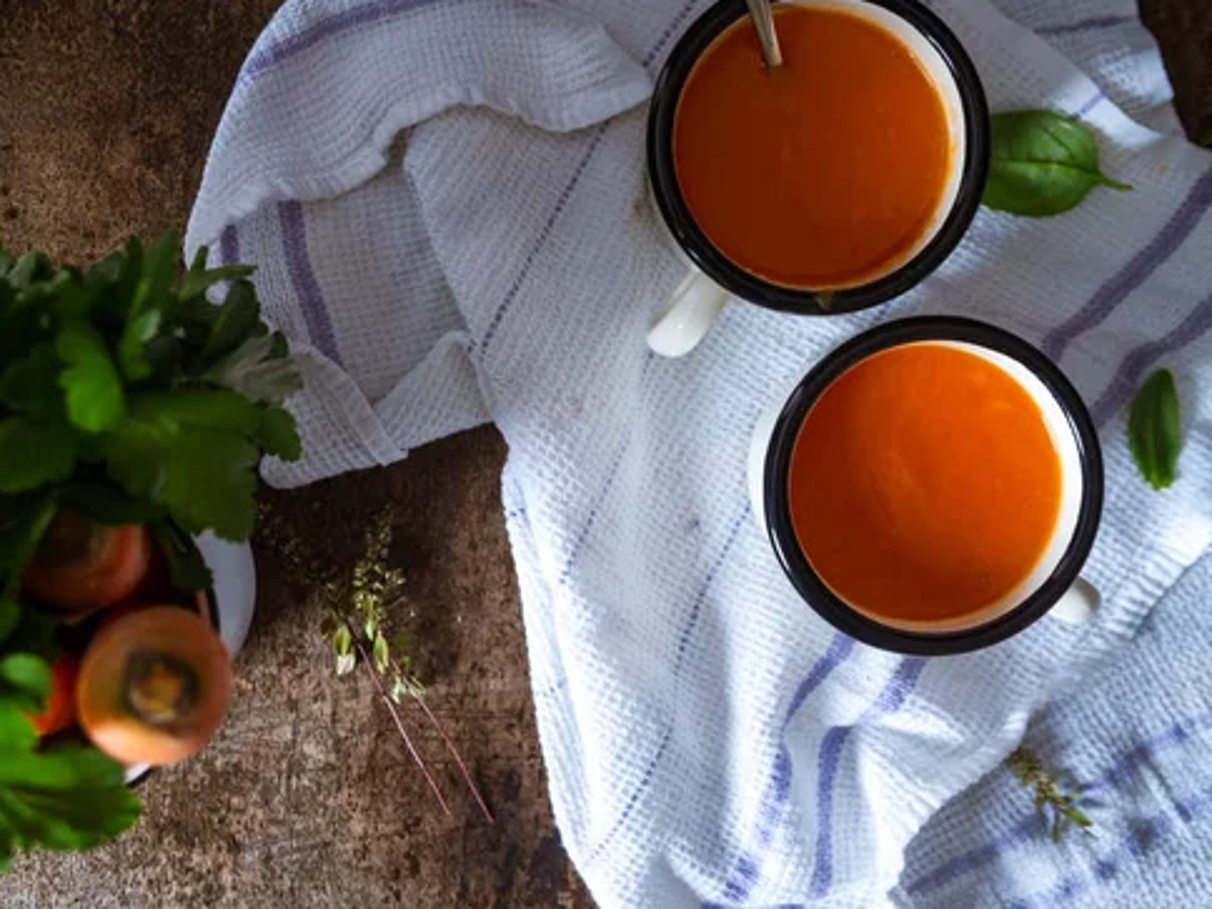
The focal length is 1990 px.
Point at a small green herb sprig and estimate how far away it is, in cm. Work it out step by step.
Position in the image: (369, 629)
Edge pixels: (269, 509), (489, 822)
Size in pixels = √((489 − 269)² + (822 − 509)²) = 383 px
True size ≈ 10.7 cm
Depth = focal length × true size ÷ size in pixels = 1990 × 10.7 ÷ 383 = 55.6 cm
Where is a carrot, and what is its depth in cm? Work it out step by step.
Position in the image: (154, 687)
Edge pixels: (106, 752), (201, 619)
Size in pixels = √((201 − 106)² + (752 − 619)²) = 163 px
True size ≈ 3.4 cm
Depth = focal length × true size ÷ size in pixels = 1990 × 3.4 ÷ 163 = 41.5 cm
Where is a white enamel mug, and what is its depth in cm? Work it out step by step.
Position in the image: (860, 291)
Edge pixels: (649, 346), (940, 21)
Size in pixels = √((940 − 649)² + (346 − 21)²) = 436 px
True size ≈ 10.9 cm
Depth = focal length × true size ÷ size in pixels = 1990 × 10.9 ÷ 436 = 49.8 cm
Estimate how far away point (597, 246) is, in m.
0.53
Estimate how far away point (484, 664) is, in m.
0.56
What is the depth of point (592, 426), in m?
0.53
